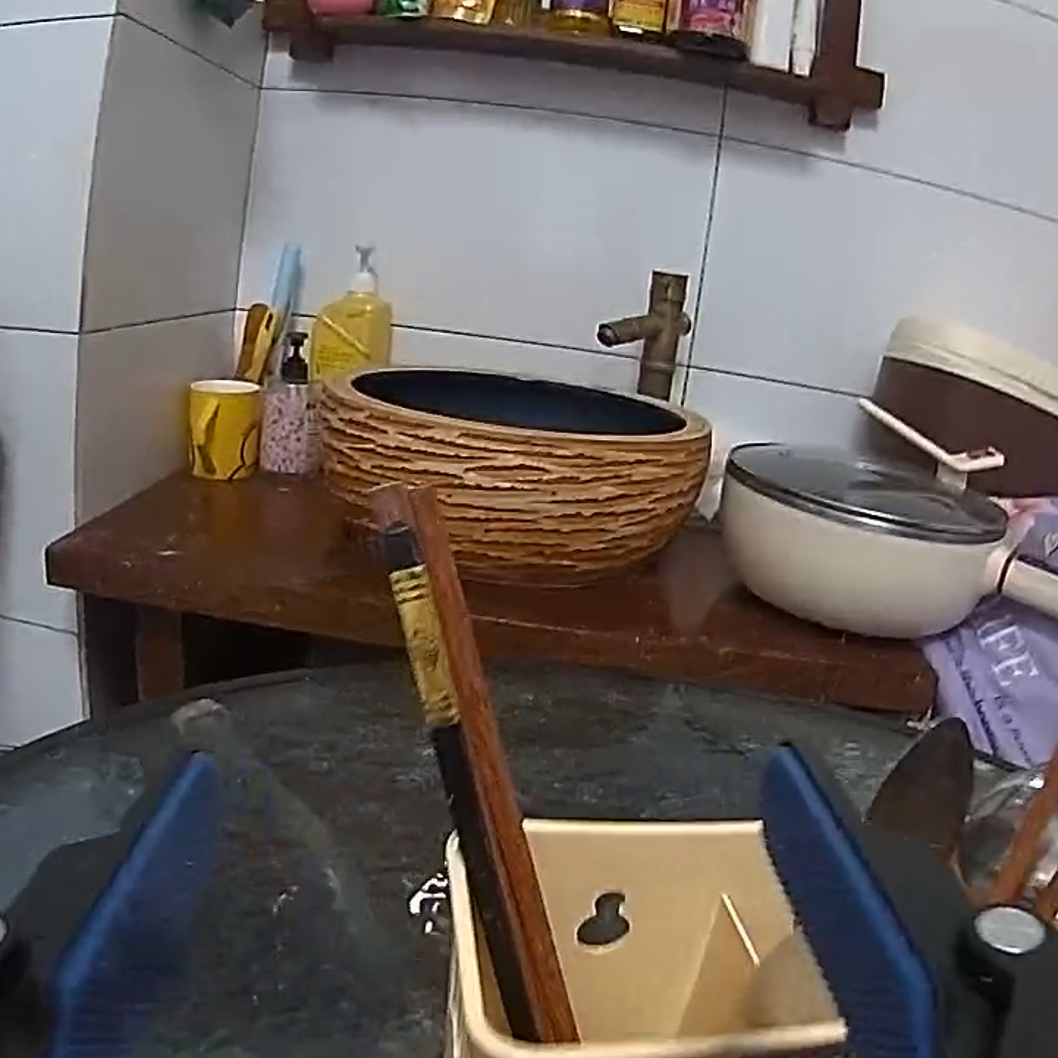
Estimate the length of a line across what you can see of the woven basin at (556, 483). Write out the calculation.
Actual size ≈ 33.7 cm
Edges: (325, 451), (692, 506)
Size in pixels = sqrt((692 - 325)^2 + (506 - 451)^2) = 371 px
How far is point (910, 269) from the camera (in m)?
1.062
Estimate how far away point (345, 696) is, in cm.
57.2
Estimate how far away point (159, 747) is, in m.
0.475
